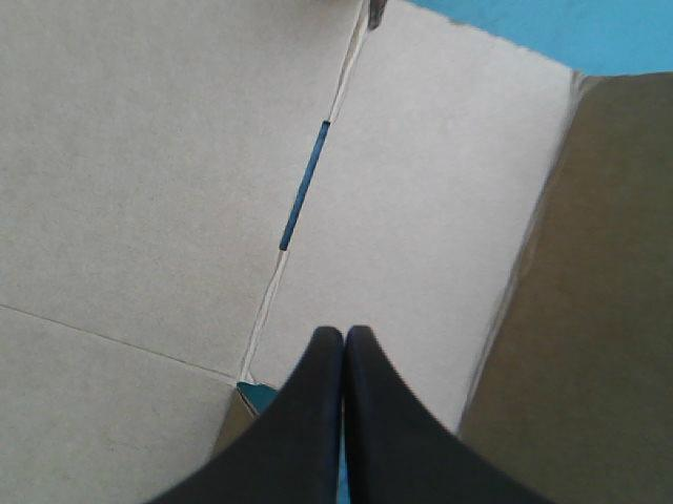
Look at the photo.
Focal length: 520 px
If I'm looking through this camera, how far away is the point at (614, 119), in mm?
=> 221 millimetres
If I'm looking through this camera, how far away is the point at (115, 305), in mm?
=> 222 millimetres
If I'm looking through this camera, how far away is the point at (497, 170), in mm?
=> 235 millimetres
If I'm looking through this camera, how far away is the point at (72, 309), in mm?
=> 221 millimetres
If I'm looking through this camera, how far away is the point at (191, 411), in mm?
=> 228 millimetres
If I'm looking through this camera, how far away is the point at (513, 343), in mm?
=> 230 millimetres
